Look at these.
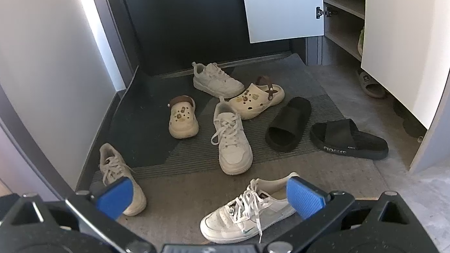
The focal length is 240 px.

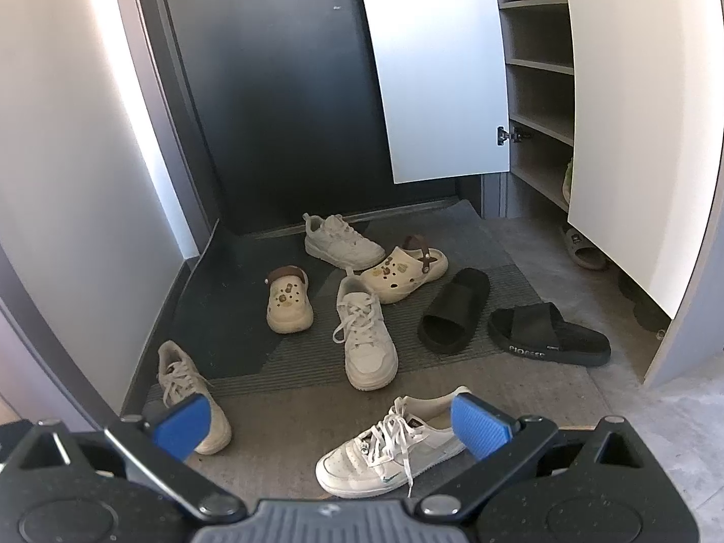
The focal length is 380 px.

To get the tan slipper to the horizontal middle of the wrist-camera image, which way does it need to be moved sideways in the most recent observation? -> left
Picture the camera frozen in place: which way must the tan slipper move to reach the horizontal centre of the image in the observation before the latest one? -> left
